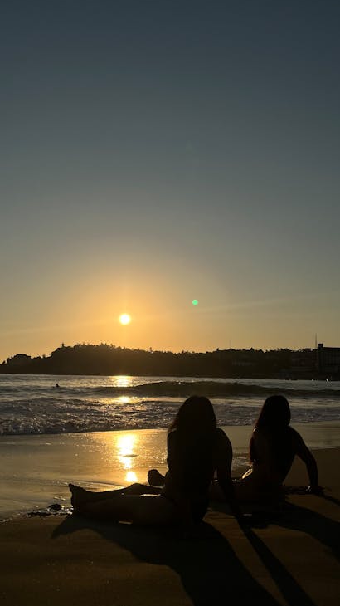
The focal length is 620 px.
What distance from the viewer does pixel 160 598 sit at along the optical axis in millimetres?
3381

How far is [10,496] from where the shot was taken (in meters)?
6.57

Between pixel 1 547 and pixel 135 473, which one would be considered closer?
pixel 1 547

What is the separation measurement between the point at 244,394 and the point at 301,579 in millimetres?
38741

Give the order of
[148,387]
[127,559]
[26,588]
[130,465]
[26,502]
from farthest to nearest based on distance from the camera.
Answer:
1. [148,387]
2. [130,465]
3. [26,502]
4. [127,559]
5. [26,588]

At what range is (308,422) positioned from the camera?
1982 cm

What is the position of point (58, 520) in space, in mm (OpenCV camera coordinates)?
(-990, 1929, 5457)

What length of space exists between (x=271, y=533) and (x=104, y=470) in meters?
4.13

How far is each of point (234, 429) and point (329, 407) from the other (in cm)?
1495

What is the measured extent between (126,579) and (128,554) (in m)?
0.64

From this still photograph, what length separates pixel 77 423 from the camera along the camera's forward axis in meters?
16.9

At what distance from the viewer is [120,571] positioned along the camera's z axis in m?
3.90

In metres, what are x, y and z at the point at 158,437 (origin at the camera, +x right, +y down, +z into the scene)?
(-0.26, 3.07, 14.09)

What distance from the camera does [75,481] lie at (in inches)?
302

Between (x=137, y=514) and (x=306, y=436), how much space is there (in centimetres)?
999

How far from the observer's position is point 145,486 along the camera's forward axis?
5764mm

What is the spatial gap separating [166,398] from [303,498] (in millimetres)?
31605

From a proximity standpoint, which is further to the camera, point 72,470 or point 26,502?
point 72,470

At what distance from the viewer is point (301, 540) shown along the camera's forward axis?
486 cm

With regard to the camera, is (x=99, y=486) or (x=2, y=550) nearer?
(x=2, y=550)

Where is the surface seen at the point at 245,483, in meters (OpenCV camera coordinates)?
(0.82, 1.98, 6.74)

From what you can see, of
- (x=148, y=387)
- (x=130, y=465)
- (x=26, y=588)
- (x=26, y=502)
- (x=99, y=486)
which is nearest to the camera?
(x=26, y=588)

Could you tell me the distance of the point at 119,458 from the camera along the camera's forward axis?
1011cm
